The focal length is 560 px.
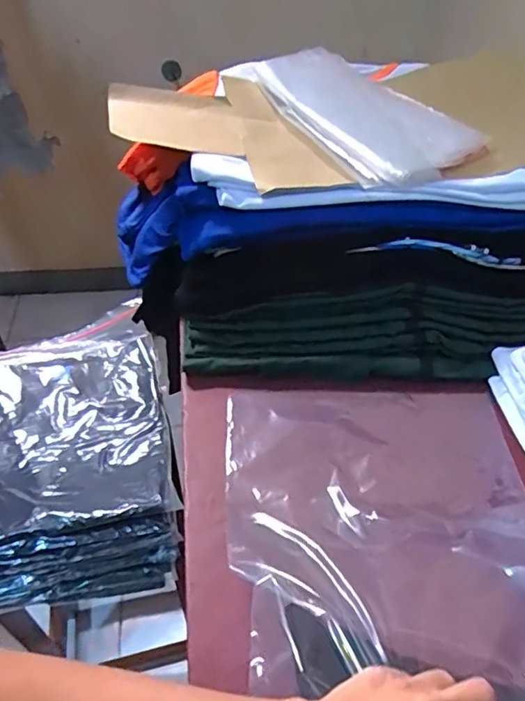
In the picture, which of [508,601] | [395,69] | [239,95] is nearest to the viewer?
[508,601]

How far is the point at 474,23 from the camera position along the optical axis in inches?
54.06

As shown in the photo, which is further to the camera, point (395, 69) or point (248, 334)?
point (395, 69)

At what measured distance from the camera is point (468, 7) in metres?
1.376

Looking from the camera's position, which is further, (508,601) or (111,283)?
(111,283)

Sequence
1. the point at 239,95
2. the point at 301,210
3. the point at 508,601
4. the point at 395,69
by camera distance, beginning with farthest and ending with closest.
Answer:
the point at 395,69
the point at 239,95
the point at 301,210
the point at 508,601

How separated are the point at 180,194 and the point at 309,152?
174 mm

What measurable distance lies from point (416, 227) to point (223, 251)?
0.228 meters

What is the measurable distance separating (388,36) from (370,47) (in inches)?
2.35

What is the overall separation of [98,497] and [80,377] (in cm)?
21.8

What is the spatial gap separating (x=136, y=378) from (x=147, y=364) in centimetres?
2.5

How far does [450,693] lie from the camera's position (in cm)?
31.7

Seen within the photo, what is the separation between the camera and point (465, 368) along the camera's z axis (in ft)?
2.163

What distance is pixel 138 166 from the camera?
721 millimetres

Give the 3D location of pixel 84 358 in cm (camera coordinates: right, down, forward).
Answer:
(-26.3, 1.2, 82.8)

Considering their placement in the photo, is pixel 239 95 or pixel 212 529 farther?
pixel 239 95

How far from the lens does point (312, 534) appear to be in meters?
0.520

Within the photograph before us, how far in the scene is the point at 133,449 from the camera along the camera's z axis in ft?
2.328

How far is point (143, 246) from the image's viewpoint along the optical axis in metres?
0.731

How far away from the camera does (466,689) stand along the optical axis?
321 millimetres

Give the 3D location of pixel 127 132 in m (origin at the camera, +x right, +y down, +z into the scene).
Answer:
(-0.147, -0.235, 0.605)

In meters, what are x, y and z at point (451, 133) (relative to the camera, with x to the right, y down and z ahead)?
(0.230, -0.263, 0.680)

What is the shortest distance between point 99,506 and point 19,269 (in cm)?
146.1
